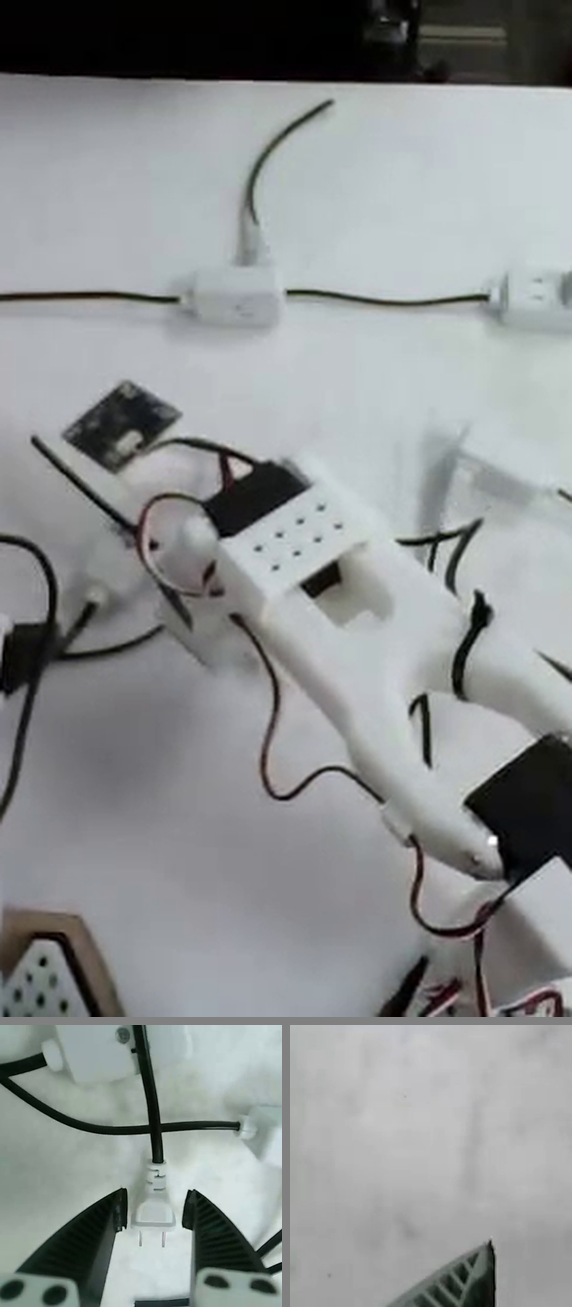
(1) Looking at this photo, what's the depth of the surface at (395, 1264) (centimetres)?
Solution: 15.8
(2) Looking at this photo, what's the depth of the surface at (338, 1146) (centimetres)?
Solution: 16.3
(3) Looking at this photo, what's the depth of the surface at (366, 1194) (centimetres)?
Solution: 16.0
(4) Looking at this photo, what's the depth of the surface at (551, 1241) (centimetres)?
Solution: 14.6
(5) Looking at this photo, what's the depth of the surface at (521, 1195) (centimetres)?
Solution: 14.9
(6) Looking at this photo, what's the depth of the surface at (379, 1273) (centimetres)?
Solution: 15.9
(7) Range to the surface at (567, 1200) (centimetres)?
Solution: 14.5
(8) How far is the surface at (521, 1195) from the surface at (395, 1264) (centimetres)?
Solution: 4.1
